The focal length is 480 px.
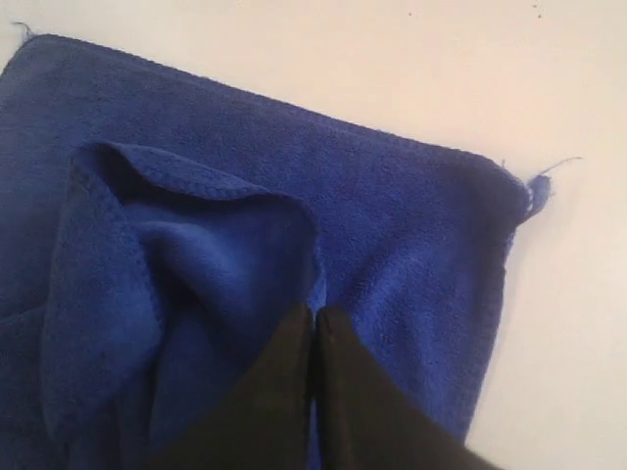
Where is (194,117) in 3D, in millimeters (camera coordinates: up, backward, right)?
(49, -246, -60)

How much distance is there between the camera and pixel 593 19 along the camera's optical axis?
0.243 metres

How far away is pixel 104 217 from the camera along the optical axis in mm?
176

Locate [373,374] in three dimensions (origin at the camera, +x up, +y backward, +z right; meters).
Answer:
(-0.028, -0.085, 0.011)

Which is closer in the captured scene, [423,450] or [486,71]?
[423,450]

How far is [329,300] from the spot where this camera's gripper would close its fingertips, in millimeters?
82

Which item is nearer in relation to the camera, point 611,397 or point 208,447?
point 208,447

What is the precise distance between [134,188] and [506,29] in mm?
195

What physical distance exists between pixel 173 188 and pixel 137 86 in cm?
9.8

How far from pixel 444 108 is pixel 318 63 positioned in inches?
2.71

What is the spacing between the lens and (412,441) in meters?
0.065

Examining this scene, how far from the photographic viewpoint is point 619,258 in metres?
0.200

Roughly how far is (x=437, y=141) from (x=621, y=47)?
10.2 centimetres

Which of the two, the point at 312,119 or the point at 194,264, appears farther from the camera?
the point at 312,119

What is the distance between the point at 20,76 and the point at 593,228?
300 millimetres

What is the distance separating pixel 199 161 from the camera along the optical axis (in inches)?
9.30

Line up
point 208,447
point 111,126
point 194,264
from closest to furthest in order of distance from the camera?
1. point 208,447
2. point 194,264
3. point 111,126

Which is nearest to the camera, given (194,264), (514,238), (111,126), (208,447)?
(208,447)

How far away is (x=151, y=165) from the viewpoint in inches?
7.42

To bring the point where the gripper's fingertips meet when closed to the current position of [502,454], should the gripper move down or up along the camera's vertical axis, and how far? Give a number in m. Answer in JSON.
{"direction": "down", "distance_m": 0.058}

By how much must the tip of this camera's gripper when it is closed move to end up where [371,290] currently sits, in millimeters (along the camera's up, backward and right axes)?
(0, -81, 26)

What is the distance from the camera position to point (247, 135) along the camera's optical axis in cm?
23.8

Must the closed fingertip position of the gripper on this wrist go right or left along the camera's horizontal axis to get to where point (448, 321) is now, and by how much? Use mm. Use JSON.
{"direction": "right", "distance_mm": 56}

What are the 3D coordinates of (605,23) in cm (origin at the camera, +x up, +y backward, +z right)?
(9.5, -24.1, 14.6)

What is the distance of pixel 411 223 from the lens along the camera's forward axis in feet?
0.690

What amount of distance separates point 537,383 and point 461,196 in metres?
0.080

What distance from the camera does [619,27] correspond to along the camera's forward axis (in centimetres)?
24.0
